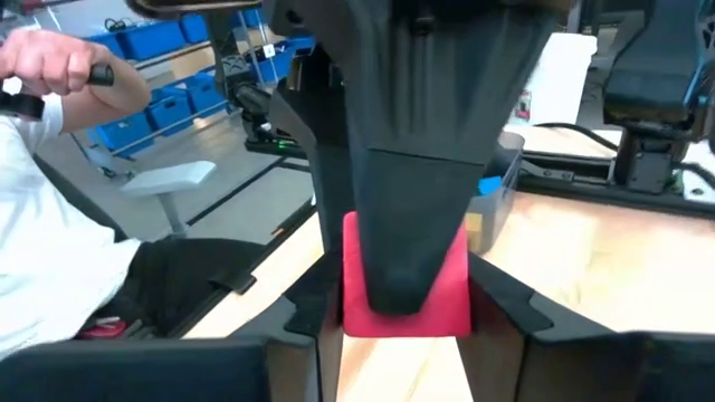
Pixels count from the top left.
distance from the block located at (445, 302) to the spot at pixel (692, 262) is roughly 0.372 metres
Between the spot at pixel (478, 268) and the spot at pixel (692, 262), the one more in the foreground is the spot at pixel (478, 268).
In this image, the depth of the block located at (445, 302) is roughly 0.084 metres.
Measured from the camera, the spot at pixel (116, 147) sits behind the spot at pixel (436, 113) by 2.755 metres.
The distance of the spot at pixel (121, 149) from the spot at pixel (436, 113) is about 3.393 metres.
